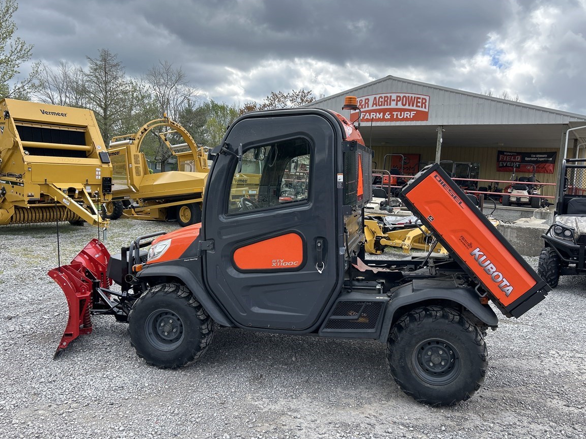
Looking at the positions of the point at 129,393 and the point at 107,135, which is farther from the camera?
the point at 107,135

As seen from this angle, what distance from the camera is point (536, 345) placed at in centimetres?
430

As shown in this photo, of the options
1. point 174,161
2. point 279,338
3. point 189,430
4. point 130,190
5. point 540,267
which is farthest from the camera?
point 174,161

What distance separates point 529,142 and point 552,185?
8.67 feet

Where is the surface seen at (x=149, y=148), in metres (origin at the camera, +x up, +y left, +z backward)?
(5.00, 10.06, -29.65)

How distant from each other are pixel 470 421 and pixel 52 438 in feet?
9.20

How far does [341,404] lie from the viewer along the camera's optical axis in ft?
10.5

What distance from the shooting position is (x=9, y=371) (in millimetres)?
3594

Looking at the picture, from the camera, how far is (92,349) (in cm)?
399

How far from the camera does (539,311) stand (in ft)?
17.6

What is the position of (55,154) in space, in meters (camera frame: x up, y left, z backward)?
(1.44, 5.29, -9.46)

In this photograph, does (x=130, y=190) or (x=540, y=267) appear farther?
(x=130, y=190)

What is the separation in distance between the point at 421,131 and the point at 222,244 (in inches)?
702

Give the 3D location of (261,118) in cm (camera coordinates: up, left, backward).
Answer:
(79, 24, -329)

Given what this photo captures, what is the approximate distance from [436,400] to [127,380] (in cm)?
242

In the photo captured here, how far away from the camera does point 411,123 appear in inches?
670

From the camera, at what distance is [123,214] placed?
12.4 m

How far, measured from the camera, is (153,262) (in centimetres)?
372

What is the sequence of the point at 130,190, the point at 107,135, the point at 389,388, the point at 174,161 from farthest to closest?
1. the point at 107,135
2. the point at 174,161
3. the point at 130,190
4. the point at 389,388

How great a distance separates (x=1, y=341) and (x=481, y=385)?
14.4 feet

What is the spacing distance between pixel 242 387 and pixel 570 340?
11.6ft

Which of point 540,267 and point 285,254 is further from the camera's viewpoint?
point 540,267

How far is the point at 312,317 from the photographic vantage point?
3.28m
